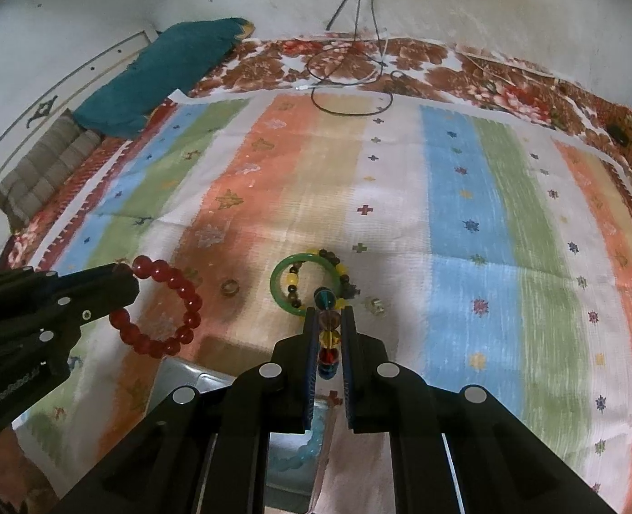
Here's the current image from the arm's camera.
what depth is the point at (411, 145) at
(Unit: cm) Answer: 42.4
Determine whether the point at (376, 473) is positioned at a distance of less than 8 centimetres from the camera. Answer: No.
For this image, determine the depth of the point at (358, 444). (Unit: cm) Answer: 20.0
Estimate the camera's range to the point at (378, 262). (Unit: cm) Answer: 30.4
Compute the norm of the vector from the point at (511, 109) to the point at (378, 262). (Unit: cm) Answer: 60.2
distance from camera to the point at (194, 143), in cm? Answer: 49.0
